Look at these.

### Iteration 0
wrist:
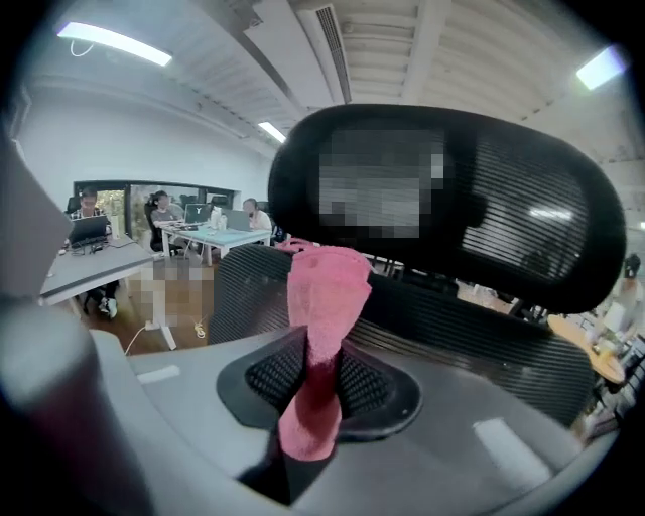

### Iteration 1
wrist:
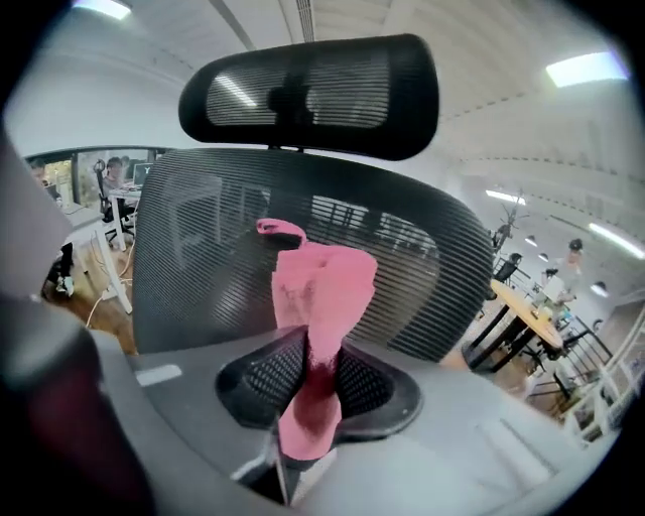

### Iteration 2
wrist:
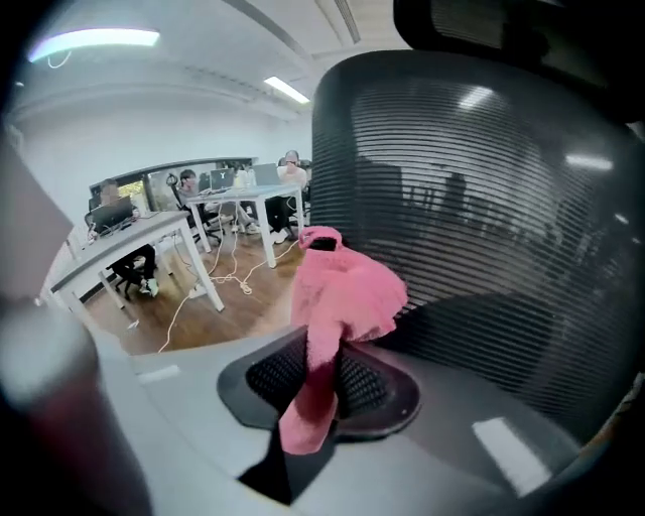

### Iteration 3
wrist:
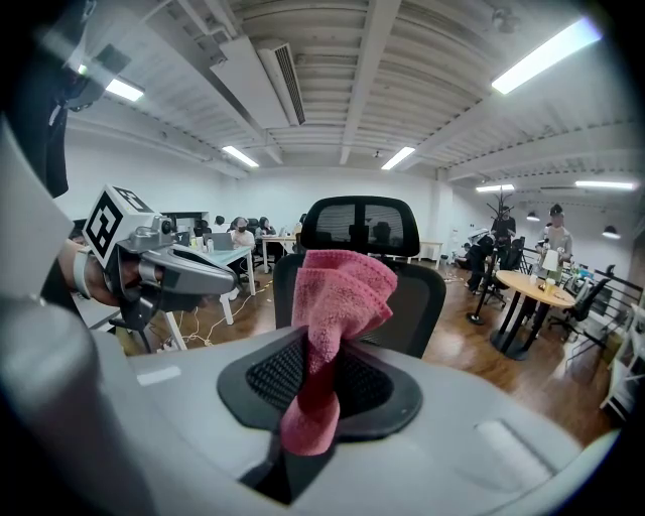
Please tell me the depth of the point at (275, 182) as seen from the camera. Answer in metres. 3.8 meters from the camera.
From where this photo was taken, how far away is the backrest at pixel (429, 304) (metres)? It's about 0.3 meters away.
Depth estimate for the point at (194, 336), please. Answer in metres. It's about 1.2 meters away.
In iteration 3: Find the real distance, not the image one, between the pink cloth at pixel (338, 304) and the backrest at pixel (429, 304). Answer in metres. I'd say 0.4 meters.
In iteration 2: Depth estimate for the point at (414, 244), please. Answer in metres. Approximately 0.1 meters.
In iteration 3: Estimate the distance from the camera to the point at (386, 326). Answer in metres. The point at (386, 326) sits about 0.4 meters away.
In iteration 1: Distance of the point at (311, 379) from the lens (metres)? Roughly 0.1 meters.
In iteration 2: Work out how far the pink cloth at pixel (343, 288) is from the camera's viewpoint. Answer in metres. The camera is 0.1 meters from the pink cloth at pixel (343, 288).
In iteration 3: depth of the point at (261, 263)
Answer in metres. It's about 3.2 meters away.
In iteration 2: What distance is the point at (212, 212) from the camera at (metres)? The camera is 1.9 meters from the point at (212, 212).
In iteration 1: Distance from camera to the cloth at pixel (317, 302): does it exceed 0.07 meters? yes
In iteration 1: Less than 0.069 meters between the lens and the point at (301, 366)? no
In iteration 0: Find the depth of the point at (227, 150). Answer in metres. About 2.7 meters.
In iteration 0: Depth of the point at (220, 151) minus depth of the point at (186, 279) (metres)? by 0.9 meters
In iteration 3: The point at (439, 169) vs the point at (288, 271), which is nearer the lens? The point at (288, 271) is the nearer one.
